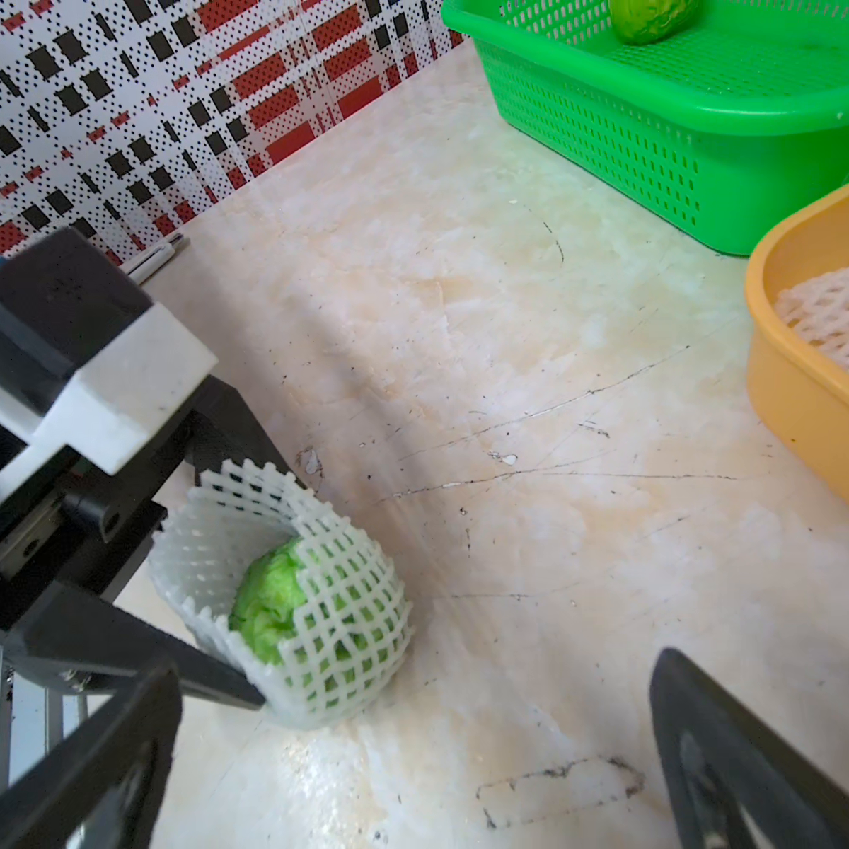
How far off are the gripper fingertips from the green basket at (723, 122)?
=> 0.24 m
